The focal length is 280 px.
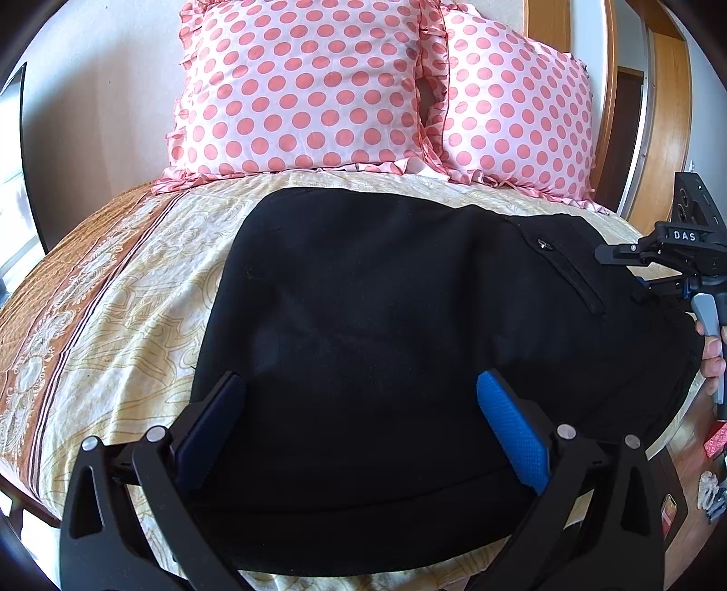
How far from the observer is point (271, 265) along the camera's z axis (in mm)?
151

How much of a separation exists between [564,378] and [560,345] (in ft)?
0.06

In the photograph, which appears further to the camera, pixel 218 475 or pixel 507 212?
pixel 507 212

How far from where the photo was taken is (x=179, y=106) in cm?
35.8

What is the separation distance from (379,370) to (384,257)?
6.6 cm

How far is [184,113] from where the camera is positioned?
0.37m

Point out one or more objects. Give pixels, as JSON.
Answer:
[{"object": "wooden panel", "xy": [668, 91]}]

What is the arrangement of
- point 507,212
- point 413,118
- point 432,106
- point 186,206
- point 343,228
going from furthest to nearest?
point 432,106
point 413,118
point 507,212
point 186,206
point 343,228

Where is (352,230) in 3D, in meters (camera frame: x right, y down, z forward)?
(-0.006, -0.040, 0.165)

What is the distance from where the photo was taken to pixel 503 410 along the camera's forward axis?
0.08m

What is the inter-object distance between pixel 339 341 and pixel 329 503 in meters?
0.07

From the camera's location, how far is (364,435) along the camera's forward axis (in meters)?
0.09

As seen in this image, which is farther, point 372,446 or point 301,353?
point 301,353

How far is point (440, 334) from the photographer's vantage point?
12.1cm

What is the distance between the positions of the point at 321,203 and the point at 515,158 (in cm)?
43.2

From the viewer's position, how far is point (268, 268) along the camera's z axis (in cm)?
15.0

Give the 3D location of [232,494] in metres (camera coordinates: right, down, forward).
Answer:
(-0.046, 0.070, 0.072)

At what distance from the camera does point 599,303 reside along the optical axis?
0.435ft
